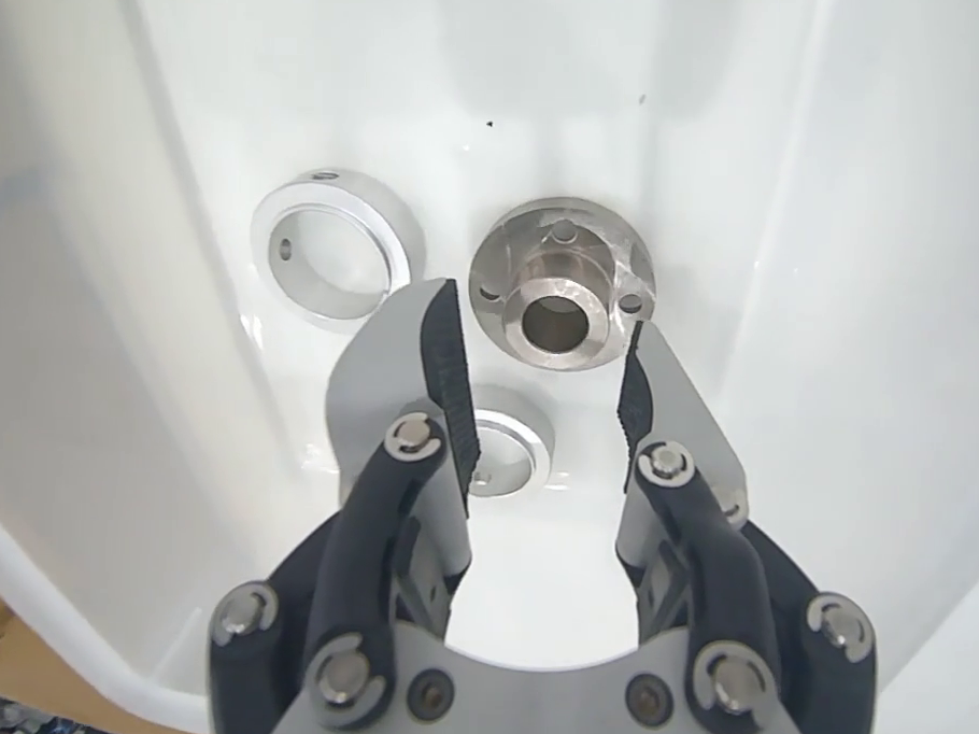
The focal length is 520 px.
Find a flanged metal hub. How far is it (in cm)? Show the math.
Pixel: (559, 277)
Edge pixels: (508, 355), (616, 214)
Apparent span = √((616 - 508)² + (355 - 214)²) = 178 px
Actual span ≈ 4.9 cm
Distance = focal length × actual span / apparent span = 520 × 4.9 / 178 = 14.3 cm
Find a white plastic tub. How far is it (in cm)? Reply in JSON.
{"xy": [941, 139], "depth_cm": 12.6}
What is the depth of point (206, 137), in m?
0.148
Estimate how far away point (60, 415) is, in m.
0.166
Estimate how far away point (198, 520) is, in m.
0.234
